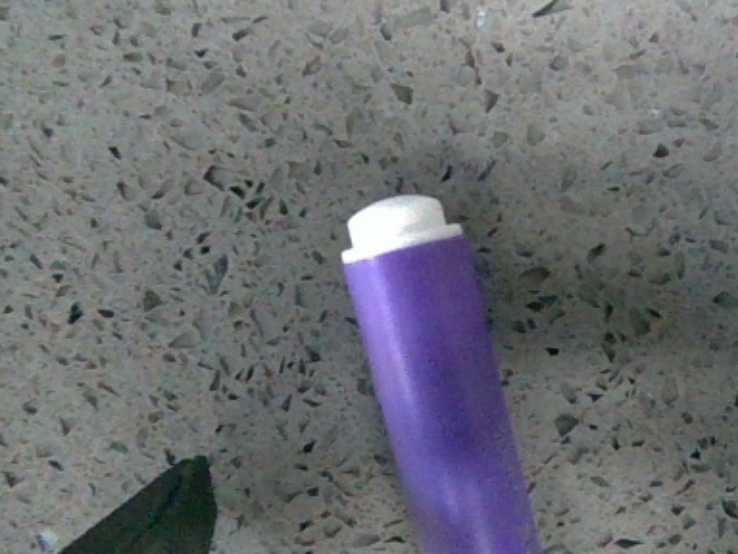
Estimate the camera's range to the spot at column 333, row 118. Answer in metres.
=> I'd say 0.103m.
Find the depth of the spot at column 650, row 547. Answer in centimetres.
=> I'd say 9.9cm.
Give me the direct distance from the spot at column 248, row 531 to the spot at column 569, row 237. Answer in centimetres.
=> Straight line: 5.9cm.
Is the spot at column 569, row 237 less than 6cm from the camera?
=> No
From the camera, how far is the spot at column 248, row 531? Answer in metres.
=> The spot at column 248, row 531 sits about 0.105m away.
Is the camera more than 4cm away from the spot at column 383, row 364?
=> Yes
